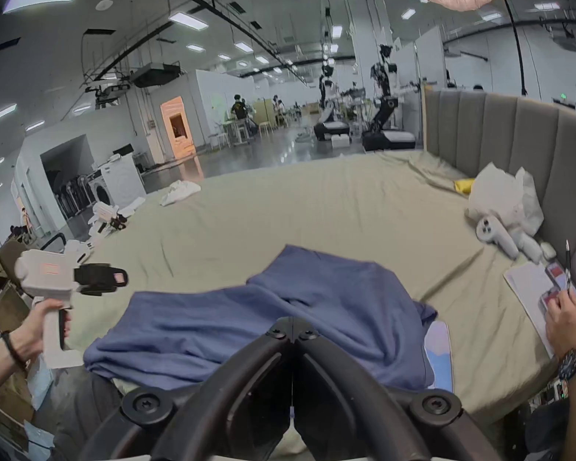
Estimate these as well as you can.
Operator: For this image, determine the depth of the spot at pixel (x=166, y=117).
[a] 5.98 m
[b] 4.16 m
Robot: a
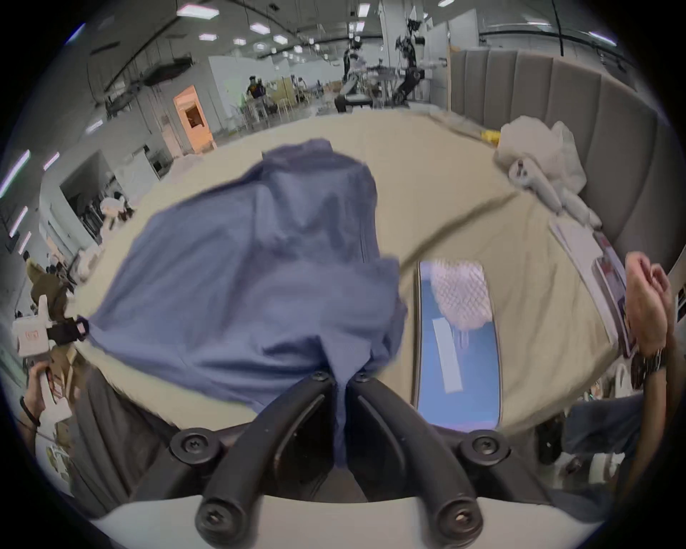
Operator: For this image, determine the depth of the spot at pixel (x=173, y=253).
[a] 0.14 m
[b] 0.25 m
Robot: b
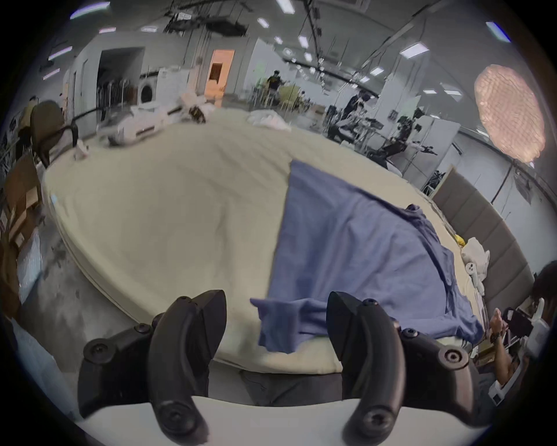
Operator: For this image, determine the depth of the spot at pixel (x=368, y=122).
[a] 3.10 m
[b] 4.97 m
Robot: a
